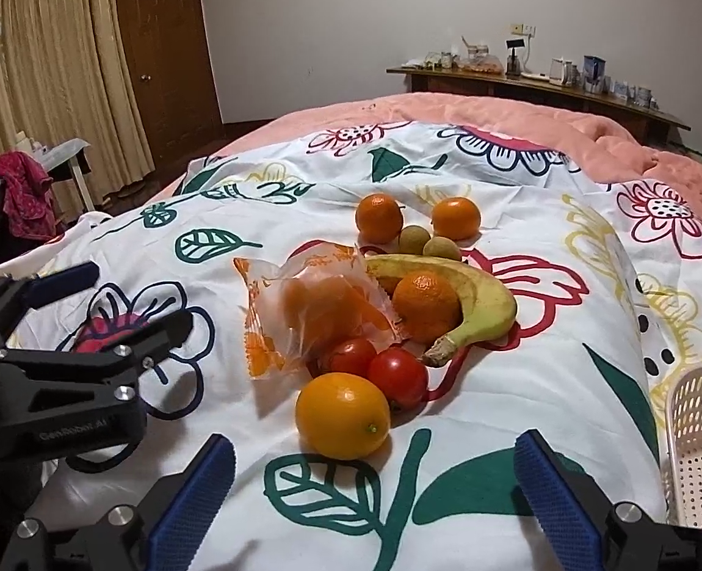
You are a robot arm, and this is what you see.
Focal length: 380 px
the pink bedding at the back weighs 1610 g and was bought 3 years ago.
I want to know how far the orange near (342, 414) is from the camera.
Around 14.1 centimeters.
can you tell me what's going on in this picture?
a robot gripper is reaching over a bed with a floral cover, where some fruit and a plastic packet are laid out, with a curtain and a cluttered shelf in the background.
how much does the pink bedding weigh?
it weighs 1610 g.
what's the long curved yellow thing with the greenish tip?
that's a banana.
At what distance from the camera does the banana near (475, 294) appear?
The depth is 19.4 centimeters.
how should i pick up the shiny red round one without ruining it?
gently, with a light grip so it doesn't squash
